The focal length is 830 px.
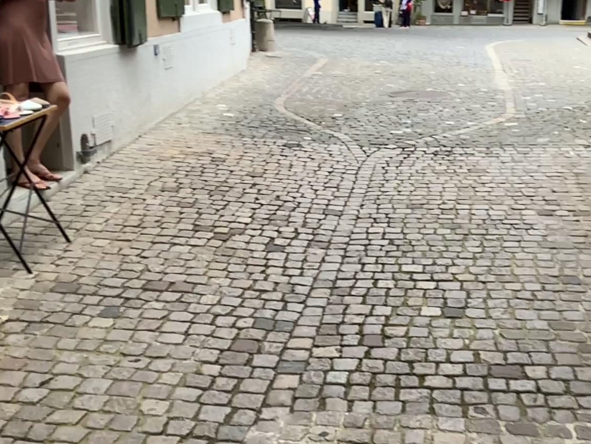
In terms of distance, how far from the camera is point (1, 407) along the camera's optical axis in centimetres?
270

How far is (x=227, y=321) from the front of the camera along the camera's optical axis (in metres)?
3.33

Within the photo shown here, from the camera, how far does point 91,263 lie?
3909mm

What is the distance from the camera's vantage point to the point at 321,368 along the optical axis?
2.94 meters

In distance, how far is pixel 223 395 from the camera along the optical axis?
2770mm

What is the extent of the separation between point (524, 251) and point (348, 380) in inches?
60.9

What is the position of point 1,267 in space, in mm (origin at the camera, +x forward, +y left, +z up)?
(3851, 1321, -204)

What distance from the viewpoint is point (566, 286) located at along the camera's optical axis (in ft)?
11.7

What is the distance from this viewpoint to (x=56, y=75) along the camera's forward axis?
4.88 meters

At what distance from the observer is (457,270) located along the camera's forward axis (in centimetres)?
379

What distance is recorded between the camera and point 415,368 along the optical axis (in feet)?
9.53

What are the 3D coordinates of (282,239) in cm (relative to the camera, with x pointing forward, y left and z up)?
(426, 6, -9)

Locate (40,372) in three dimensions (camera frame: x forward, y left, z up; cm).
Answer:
(291, 87, -52)

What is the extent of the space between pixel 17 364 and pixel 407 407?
4.49ft
